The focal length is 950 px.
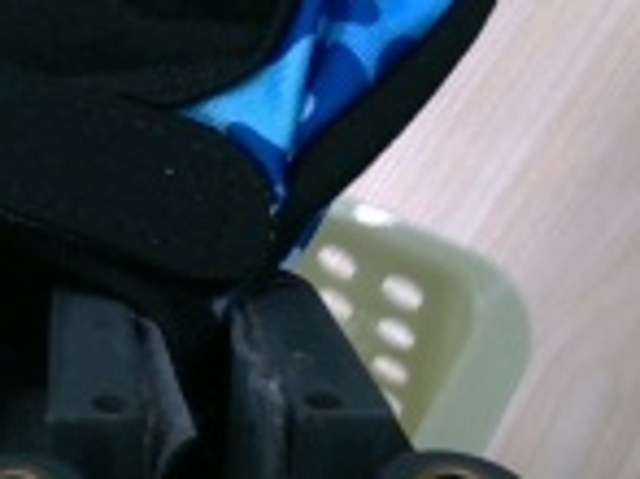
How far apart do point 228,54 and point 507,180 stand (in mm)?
224

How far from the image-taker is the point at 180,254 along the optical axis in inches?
3.21

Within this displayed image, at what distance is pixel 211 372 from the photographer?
9.3cm

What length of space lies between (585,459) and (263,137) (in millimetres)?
194

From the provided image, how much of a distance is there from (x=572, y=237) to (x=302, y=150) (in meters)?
0.219

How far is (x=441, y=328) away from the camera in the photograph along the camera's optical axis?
20.0 centimetres

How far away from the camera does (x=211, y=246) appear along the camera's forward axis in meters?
0.082

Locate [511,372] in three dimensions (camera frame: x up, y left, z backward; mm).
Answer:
(-24, -32, -178)

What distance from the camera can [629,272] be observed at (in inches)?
11.35

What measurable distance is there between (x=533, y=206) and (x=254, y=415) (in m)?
0.231

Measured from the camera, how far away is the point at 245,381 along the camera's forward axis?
0.086 m

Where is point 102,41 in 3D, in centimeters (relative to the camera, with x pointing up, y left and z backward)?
(2.0, 2.2, -9.4)

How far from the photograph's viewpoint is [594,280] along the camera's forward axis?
11.29 inches

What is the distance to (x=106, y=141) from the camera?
0.275ft

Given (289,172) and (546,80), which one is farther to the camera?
(546,80)

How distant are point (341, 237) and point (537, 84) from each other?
15.1 cm

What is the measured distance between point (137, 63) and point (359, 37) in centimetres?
2.2

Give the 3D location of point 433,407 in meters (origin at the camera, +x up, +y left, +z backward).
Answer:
(-0.030, -0.019, -0.174)

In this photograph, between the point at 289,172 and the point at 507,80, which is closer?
the point at 289,172

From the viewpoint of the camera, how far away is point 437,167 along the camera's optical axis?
0.312 m
